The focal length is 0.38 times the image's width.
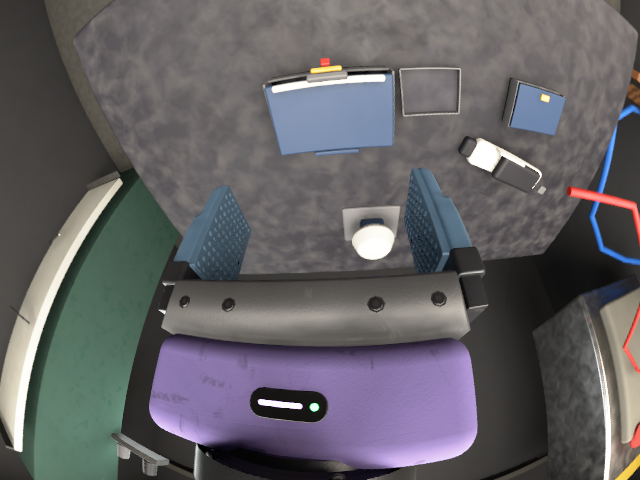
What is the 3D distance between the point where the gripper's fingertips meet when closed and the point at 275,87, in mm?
236

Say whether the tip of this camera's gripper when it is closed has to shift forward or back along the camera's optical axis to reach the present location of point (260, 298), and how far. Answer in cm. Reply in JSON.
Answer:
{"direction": "back", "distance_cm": 6.2}

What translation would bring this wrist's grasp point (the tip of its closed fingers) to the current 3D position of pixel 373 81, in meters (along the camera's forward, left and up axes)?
(0.130, -0.069, 0.183)

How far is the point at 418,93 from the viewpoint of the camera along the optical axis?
311 mm

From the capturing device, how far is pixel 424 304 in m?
0.059

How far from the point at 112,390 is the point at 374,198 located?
1454 millimetres

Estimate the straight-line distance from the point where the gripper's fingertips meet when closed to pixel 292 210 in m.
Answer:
0.416

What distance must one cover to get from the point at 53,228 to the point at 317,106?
1.561 metres

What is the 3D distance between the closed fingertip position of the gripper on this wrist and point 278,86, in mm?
236

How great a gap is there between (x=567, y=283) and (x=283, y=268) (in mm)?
2210

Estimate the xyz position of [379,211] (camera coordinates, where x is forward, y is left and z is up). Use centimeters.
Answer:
(51.8, -13.1, 6.3)

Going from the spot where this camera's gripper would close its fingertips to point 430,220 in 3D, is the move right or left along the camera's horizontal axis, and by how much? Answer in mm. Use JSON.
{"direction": "right", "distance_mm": 43}

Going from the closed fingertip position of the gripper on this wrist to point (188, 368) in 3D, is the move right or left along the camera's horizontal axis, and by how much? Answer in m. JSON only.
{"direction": "left", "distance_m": 0.038}

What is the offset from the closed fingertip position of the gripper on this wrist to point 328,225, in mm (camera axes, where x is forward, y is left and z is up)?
(443, -20, 14)

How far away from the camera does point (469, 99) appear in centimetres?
30.6

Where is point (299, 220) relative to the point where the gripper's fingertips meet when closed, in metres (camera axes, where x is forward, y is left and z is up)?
(0.433, 0.048, 0.025)

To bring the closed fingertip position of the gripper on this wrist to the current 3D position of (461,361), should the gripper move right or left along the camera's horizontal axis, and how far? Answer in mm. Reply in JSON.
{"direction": "right", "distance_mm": 35}

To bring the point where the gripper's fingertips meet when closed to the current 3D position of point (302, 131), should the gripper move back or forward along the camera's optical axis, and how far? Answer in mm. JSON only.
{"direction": "forward", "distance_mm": 198}

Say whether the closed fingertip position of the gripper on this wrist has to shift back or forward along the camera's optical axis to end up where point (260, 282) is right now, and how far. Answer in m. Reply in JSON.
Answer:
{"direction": "back", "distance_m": 0.058}

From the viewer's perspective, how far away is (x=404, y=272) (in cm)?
189.7
